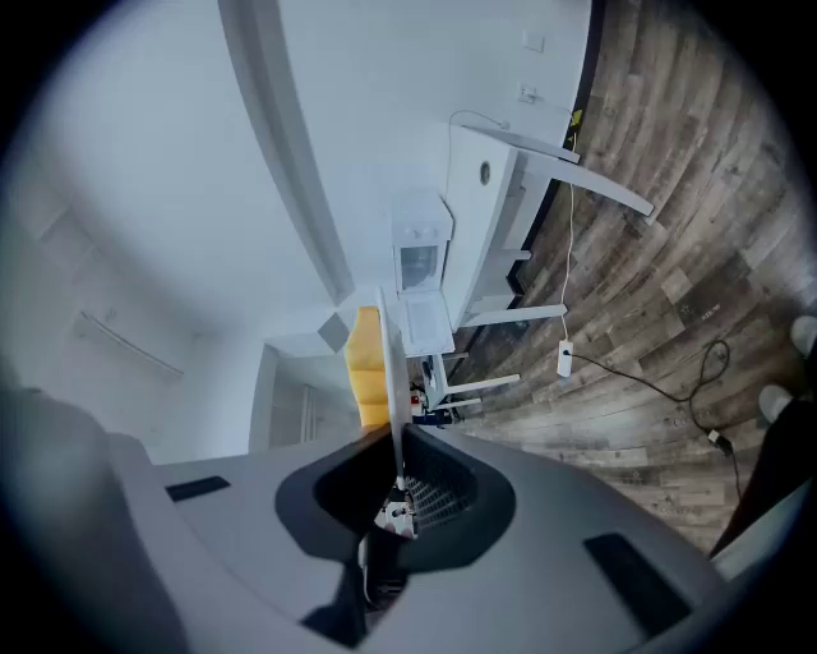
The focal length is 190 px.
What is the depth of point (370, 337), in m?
0.107
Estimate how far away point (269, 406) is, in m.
1.308
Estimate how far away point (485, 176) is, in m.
0.423
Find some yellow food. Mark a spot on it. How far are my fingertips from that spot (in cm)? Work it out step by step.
Where the fingertips would meet: at (396, 417), depth ≈ 10.7 cm
Yellow food: at (368, 364), depth ≈ 10.3 cm
Forward = object depth - fingertip depth = 10.3 - 10.7 = -0.4 cm
Right of the fingertips ≈ -1.5 cm
Down from the fingertips ≈ -3.2 cm
Straight-line distance = sqrt(forward^2 + right^2 + down^2) = sqrt((-0.4)^2 + (-1.5)^2 + (-3.2)^2) = 3.6 cm
